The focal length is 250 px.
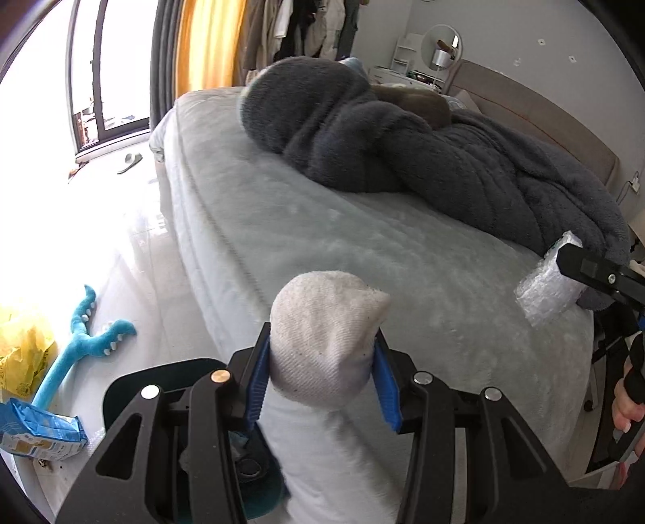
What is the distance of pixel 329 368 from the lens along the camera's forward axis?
0.087 meters

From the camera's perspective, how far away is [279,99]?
0.271 meters

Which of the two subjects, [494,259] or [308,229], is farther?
[494,259]

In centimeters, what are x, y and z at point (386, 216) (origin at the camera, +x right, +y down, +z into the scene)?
(7.9, -6.1, 28.9)

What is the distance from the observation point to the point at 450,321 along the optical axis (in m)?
0.185

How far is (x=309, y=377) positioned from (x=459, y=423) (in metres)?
0.058

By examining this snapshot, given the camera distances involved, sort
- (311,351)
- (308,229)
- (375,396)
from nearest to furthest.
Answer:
1. (311,351)
2. (375,396)
3. (308,229)

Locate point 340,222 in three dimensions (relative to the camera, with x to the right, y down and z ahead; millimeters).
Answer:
(20, -46, 252)

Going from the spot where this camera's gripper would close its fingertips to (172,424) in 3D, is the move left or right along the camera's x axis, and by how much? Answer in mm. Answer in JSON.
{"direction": "left", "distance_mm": 49}

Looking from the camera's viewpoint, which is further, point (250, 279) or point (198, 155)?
point (198, 155)

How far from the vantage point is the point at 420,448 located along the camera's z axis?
0.048 meters

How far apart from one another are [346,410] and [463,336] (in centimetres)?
11.5

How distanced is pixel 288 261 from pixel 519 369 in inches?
9.23

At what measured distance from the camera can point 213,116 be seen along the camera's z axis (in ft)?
1.529

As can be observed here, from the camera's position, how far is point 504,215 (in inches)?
12.76

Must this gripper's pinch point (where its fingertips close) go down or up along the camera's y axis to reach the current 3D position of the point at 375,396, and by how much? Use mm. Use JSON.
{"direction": "down", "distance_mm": 46}

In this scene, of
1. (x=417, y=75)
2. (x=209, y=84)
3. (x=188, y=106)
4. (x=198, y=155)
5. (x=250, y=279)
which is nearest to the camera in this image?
(x=250, y=279)

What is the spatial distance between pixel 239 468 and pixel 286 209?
1.675 feet

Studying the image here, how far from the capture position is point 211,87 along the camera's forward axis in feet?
4.257

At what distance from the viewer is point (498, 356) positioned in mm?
165

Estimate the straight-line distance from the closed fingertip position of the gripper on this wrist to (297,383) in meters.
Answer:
0.043

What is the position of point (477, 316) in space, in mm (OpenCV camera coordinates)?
(147, 46, 196)

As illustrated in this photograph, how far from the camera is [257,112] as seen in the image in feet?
0.943

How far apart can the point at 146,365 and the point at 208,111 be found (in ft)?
2.182

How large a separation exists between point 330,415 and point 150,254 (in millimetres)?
850

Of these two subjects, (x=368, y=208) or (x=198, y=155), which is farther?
(x=198, y=155)

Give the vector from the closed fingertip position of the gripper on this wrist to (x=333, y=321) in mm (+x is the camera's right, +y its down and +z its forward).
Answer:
(6, -13, -33)
